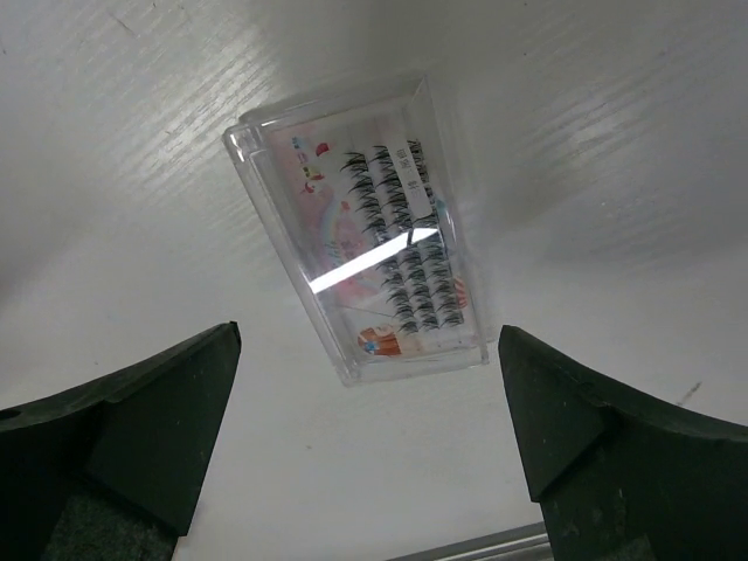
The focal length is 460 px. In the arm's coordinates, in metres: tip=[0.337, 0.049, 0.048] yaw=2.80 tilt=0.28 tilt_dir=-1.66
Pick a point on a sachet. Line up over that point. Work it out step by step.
Sachet: at (362, 240)
Spot straight below the gripper: (375, 278)
Error right in the image ≈ -0.005 m
Error up in the image ≈ 0.017 m
Image right, in the arm's axes = (cos(yaw), sin(yaw)) = (cos(2.80), sin(2.80)) = (-0.942, 0.335)
Image up, in the arm's axes = (-sin(yaw), cos(yaw)) = (-0.335, -0.942)
Move = error right × image right + error up × image up = -0.005 × (-0.942, 0.335) + 0.017 × (-0.335, -0.942) = (-0.001, -0.018) m
Goal = tip + move = (0.337, 0.049) + (-0.001, -0.018) = (0.336, 0.031) m
Distance to move = √((-0.001)² + (-0.018)²) = 0.018 m
Already lined up (within 0.02 m)? 0.018 < 0.02, so yes
